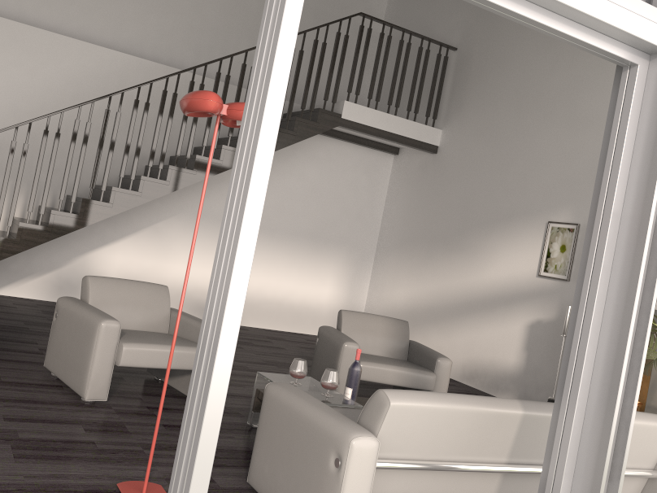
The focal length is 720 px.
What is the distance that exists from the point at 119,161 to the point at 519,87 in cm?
473

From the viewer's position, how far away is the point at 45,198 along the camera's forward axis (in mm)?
7131

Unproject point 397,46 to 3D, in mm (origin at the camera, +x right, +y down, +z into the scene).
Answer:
(1022, -2973, 10680)

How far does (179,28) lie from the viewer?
9.60m

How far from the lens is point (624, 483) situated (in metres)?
3.80

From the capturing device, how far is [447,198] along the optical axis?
9078mm

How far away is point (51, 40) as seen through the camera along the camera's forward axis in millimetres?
7912

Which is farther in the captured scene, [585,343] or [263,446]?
[263,446]

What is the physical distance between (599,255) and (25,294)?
6887mm

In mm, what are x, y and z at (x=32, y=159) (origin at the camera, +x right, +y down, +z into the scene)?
(-3319, -980, 7943)

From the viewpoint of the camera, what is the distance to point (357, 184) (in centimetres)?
1002

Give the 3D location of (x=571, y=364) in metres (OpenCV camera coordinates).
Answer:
(0.95, 0.46, 2.89)

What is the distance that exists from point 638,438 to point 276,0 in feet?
9.44

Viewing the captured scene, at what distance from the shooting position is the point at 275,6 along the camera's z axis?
6.81ft

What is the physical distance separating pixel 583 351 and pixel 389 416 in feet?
2.61

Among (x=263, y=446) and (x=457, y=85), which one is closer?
(x=263, y=446)

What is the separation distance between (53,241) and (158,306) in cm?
347

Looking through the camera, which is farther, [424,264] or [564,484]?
[424,264]

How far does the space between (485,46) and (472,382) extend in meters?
4.07

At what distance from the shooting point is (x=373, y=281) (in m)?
10.2

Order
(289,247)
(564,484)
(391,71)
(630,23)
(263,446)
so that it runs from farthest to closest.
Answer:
(391,71) → (289,247) → (263,446) → (564,484) → (630,23)

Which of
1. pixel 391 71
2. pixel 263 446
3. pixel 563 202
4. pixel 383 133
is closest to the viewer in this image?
pixel 263 446

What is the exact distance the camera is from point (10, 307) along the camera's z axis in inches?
286
